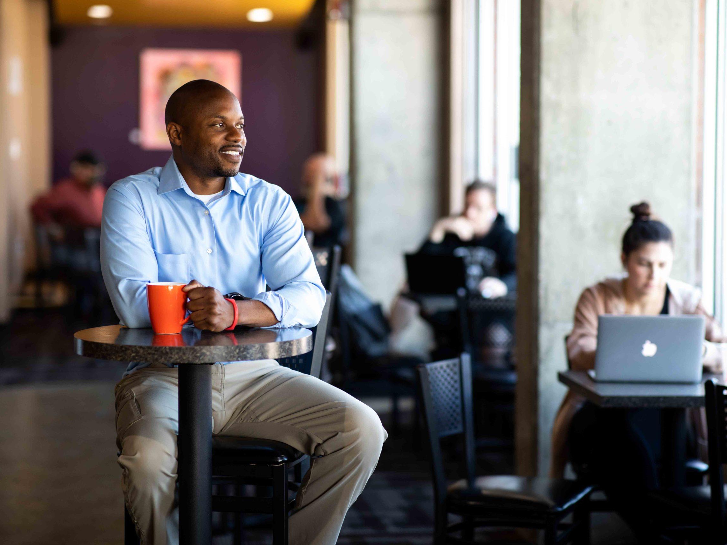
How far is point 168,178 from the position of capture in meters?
2.36

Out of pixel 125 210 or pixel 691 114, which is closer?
pixel 125 210

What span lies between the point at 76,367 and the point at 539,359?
15.5 ft

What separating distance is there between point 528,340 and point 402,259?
11.7ft

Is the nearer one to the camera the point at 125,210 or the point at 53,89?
the point at 125,210

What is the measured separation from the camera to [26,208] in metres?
11.3

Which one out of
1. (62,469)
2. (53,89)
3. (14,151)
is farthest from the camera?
(53,89)

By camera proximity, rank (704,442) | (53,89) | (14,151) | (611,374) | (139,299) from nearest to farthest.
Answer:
(139,299) → (611,374) → (704,442) → (14,151) → (53,89)

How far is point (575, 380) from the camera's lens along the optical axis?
2705 millimetres

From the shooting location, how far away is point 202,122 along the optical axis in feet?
7.52

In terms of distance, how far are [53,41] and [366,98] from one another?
7.37 metres

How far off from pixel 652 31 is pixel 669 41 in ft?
0.23

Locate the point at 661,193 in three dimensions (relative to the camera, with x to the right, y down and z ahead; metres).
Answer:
(1.08, -0.29, 3.29)

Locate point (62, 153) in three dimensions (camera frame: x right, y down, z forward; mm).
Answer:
(-4160, -1653, 12630)

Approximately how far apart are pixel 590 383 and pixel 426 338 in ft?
13.4

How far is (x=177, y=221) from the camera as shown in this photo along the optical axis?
2.33 metres

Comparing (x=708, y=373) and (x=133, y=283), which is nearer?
(x=133, y=283)

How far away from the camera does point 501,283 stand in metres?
4.74

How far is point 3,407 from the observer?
557 centimetres

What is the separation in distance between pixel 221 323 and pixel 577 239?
5.60 feet

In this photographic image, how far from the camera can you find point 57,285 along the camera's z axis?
1197 centimetres

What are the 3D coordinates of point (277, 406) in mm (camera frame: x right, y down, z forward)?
(-214, 336, 2276)

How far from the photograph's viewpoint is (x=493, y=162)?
20.7ft
